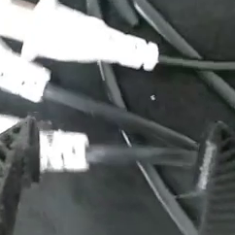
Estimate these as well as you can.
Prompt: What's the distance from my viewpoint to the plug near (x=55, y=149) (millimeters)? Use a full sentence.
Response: The plug near (x=55, y=149) has a depth from the camera of 135 mm.

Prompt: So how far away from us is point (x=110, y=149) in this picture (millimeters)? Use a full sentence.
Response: Measured from the camera, point (x=110, y=149) is 140 mm away.

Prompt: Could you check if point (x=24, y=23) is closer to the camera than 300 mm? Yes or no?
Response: Yes.

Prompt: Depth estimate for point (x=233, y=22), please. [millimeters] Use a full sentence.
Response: The distance between the lens and point (x=233, y=22) is 134 mm.

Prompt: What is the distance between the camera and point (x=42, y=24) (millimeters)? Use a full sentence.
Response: The depth of point (x=42, y=24) is 128 mm.

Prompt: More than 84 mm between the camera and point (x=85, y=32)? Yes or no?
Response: Yes.

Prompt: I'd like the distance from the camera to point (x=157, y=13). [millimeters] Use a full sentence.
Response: The camera sees point (x=157, y=13) at a depth of 132 mm.

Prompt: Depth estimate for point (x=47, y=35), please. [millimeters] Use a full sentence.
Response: Point (x=47, y=35) is at a depth of 130 mm.

